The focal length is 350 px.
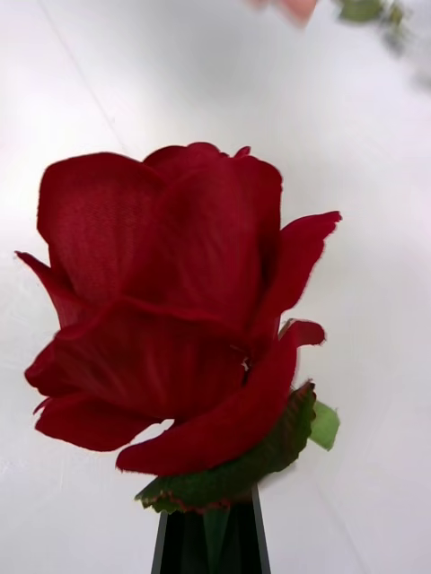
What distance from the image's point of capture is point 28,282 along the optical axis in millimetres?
252

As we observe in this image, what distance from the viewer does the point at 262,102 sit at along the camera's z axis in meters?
0.381

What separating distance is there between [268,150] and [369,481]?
1.021ft

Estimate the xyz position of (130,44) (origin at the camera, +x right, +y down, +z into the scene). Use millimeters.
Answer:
(-85, -250, 358)

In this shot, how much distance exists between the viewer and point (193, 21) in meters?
0.395

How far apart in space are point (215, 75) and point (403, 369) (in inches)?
13.83

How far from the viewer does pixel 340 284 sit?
12.84 inches

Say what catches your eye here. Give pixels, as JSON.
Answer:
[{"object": "red flower", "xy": [180, 305]}]

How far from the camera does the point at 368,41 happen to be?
477 millimetres

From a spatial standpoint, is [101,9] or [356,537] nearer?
[356,537]

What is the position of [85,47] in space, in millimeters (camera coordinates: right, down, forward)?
(-125, -235, 340)

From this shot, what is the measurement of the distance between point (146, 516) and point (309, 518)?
0.116 meters

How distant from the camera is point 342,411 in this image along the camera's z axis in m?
0.284

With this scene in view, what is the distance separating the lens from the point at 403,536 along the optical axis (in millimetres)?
263

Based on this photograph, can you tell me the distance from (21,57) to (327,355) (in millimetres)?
381

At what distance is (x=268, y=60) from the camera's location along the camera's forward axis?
16.03 inches

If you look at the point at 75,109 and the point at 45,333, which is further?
the point at 75,109

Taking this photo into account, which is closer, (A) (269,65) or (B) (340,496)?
(B) (340,496)
